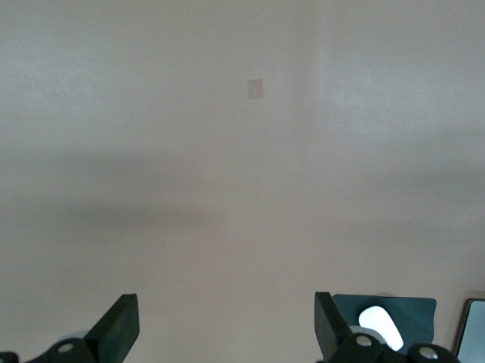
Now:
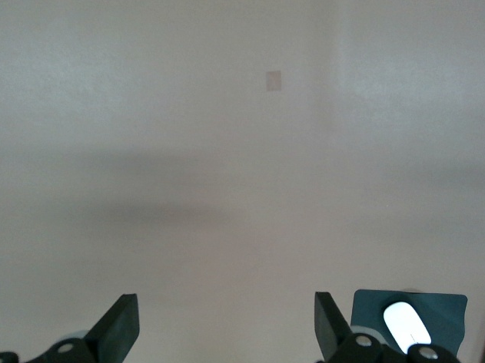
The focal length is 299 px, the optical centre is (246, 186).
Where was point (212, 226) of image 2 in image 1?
[192, 231]
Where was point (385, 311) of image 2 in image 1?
[360, 315]
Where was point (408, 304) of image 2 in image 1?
[382, 308]
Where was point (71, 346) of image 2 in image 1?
on the gripper
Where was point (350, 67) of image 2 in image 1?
[329, 78]
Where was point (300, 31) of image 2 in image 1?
[281, 42]
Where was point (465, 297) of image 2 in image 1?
[434, 300]
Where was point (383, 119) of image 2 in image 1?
[360, 129]
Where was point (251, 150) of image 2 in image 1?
[232, 157]
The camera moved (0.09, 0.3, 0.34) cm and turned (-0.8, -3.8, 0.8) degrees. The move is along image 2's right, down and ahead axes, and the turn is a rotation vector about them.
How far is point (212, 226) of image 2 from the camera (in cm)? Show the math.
In image 1: (192, 231)
Lens distortion: small
Without the rotation = (192, 231) rotated by (0.8, 3.8, -0.8) degrees = (213, 227)
Shift in x = 213 − 212 = 1 px, too small to triangulate
Estimated depth ≈ 52.2 cm
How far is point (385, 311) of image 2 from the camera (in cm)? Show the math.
In image 1: (360, 315)
Lens distortion: small
Without the rotation = (360, 315) rotated by (0.8, 3.8, -0.8) degrees = (384, 312)
Shift in x = 384 − 385 = -1 px, too small to triangulate
Estimated depth ≈ 53.6 cm
